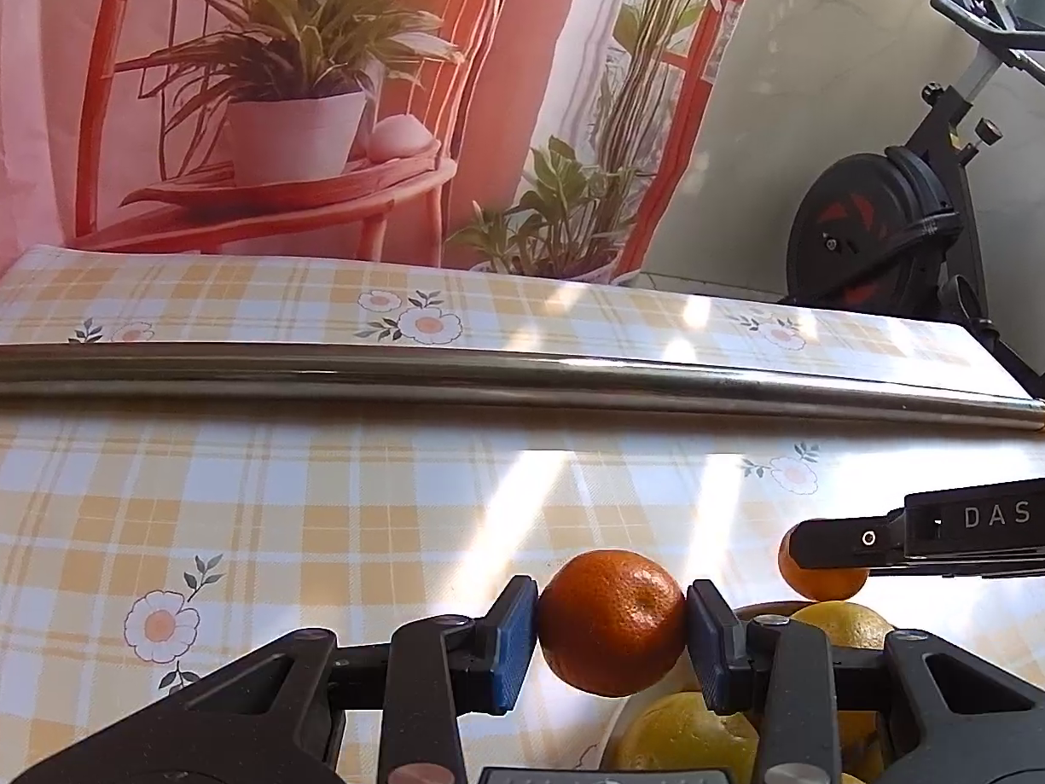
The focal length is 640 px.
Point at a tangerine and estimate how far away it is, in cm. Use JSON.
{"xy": [612, 612], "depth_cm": 12.6}
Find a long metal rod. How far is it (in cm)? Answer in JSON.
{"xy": [158, 369], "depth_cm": 24.4}
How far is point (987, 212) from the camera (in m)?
1.201
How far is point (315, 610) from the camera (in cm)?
21.3
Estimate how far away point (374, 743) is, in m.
0.183
